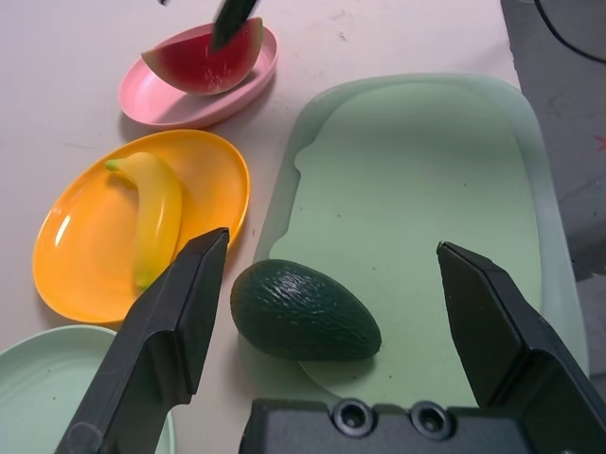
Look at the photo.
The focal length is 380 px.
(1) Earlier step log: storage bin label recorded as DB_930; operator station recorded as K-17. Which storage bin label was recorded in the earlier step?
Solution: DB_930
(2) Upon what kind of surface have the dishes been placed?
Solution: A pale, whitish tabletop
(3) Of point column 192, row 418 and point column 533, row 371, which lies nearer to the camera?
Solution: Point column 533, row 371.
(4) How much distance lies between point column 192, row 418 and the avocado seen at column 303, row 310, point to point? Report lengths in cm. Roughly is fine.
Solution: 11 centimetres.
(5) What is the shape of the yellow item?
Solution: Elongated and slightly curved
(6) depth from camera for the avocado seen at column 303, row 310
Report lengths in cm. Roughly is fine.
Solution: 20 centimetres.
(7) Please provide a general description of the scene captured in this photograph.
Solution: A dark green avocado lies between the two black fingers of a gripper, at the edge of a pale green tray. To the left, a yellow banana rests on an orange plate, and a slice of watermelon sits in a pink dish farther back. Part of a pale green plate is also visible in the lower left corner.
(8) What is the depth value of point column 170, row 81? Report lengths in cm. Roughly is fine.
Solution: 39 centimetres.
